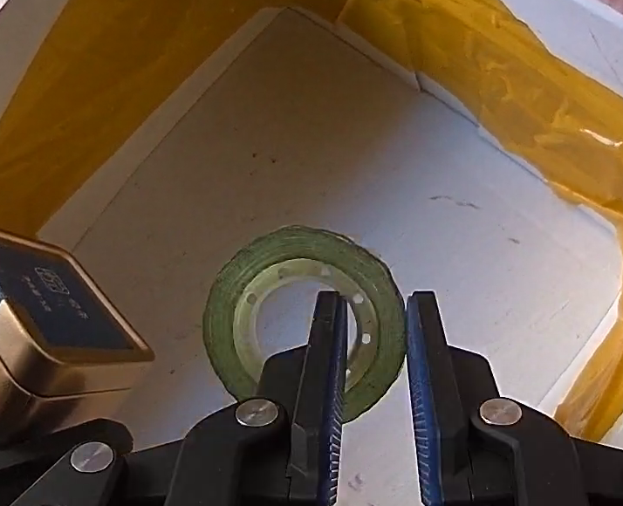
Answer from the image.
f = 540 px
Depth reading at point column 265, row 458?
~8.0 cm
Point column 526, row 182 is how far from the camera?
~21.8 cm
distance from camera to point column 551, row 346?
~20.2 cm
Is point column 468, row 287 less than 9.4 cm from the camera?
no
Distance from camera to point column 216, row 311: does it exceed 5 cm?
yes
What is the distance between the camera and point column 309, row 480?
~7.6 cm
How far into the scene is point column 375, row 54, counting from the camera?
~23.3 cm
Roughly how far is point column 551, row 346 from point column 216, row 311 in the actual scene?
~14.3 cm
